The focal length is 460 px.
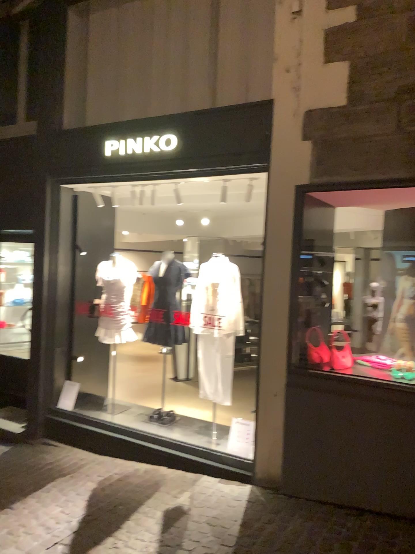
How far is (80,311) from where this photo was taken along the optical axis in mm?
4918

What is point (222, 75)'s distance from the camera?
4.26m

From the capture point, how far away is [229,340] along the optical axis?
4.49 meters

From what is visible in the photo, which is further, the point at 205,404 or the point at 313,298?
the point at 205,404

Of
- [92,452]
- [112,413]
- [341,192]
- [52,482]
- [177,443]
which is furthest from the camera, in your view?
[112,413]

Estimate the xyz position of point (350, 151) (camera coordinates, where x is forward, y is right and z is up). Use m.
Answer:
(3.35, 1.04, 0.87)

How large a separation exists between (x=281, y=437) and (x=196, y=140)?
8.35 feet

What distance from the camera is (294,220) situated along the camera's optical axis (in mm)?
3611

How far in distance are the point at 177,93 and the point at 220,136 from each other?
95 cm

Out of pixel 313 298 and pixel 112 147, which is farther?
pixel 112 147

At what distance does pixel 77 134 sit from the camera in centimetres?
469

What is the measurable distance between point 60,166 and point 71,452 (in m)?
2.88

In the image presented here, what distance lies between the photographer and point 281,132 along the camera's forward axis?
144 inches

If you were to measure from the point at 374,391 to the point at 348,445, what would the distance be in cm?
44

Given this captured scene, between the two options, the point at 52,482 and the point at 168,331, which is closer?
the point at 52,482

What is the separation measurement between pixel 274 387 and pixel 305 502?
835mm

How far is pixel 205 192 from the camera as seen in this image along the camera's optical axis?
4.80 m

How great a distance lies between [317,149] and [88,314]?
292cm

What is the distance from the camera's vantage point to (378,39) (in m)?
3.27

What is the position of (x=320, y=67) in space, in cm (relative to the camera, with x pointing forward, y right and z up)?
(347, 85, 153)

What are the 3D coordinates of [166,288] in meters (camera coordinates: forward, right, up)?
(4.73, -0.41, -0.17)

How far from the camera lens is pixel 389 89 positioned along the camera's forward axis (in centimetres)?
322

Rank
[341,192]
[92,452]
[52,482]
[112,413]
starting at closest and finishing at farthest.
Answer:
[341,192] < [52,482] < [92,452] < [112,413]
